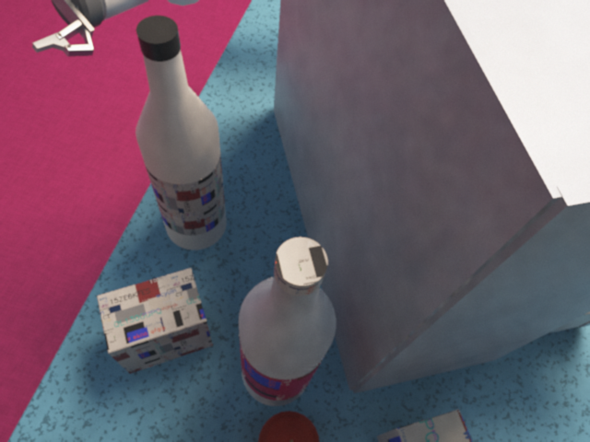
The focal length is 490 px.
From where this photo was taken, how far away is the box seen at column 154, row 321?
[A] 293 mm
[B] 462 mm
B
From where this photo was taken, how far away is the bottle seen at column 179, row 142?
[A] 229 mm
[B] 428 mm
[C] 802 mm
B
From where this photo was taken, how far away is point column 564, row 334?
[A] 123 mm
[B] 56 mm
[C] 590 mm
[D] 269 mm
C
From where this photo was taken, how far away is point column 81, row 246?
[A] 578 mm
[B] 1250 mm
B
